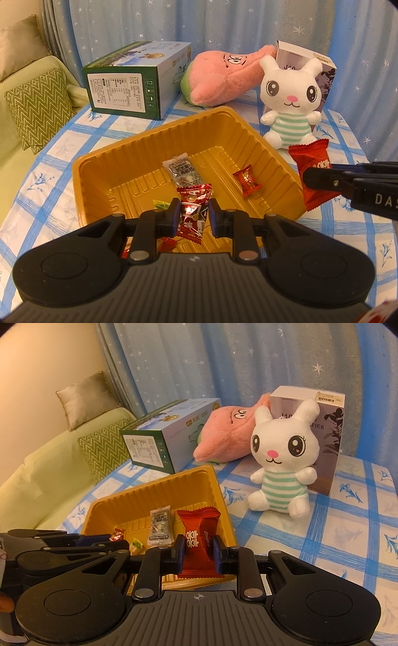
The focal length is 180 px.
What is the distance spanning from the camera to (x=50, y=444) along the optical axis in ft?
3.284

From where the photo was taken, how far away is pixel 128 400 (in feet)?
4.088

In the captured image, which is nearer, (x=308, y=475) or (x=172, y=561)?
(x=172, y=561)

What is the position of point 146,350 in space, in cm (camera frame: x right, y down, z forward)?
(-30.8, -84.9, 81.2)

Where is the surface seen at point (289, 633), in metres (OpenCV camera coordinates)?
(0.026, 0.039, 0.037)

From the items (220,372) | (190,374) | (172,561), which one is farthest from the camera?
(190,374)

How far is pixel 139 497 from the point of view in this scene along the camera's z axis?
356 mm

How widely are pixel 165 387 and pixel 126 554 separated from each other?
41.99 inches

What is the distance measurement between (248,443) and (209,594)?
0.383 m

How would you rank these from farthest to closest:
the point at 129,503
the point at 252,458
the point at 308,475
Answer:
the point at 252,458
the point at 129,503
the point at 308,475

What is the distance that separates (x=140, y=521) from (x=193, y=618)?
1.153 ft

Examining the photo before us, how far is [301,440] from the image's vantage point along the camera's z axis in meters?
0.227

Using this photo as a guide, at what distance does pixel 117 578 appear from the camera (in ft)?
0.219

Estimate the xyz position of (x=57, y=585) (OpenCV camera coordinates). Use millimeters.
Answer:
(-54, 35, 50)

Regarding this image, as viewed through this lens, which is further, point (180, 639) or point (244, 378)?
point (244, 378)

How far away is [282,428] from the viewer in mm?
243

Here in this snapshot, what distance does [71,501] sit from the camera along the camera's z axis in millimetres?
1182

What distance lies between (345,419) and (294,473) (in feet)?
0.954

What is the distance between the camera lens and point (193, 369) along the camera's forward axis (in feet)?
2.057

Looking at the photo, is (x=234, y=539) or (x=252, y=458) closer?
(x=234, y=539)

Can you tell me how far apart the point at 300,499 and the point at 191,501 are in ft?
0.670

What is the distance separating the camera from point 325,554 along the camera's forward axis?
8.97 inches

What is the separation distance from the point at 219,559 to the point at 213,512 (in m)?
0.055
